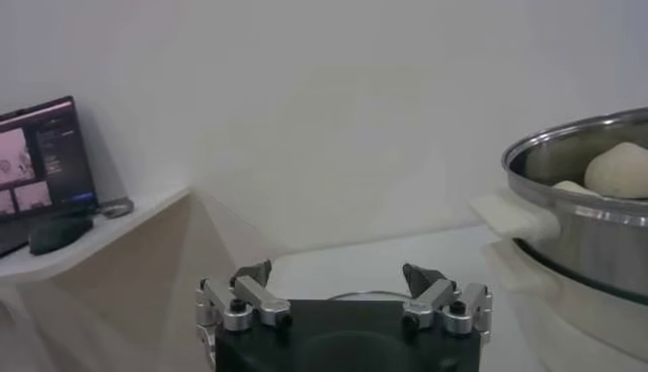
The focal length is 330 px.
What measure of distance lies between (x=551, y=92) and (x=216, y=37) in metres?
0.648

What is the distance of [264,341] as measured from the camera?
138 mm

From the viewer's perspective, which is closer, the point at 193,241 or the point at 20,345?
the point at 193,241

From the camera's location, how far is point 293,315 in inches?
6.20

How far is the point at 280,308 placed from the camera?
0.150 m

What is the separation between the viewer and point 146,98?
0.736 meters

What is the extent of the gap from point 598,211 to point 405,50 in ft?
1.574

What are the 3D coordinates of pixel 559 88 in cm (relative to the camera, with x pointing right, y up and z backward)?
(41.5, 17.6, -58.5)

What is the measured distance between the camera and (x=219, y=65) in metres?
0.689

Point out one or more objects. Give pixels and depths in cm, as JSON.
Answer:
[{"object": "steamer", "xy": [577, 212], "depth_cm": 24.0}]

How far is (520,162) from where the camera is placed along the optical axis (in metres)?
0.374

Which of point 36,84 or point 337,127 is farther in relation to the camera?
point 36,84

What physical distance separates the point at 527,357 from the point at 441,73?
0.475 metres

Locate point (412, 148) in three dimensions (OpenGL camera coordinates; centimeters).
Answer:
(17.4, 7.9, -66.5)

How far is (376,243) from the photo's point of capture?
2.315ft

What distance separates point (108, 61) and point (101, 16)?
0.295ft

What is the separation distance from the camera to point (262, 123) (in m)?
0.705

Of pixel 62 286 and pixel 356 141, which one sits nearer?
pixel 356 141
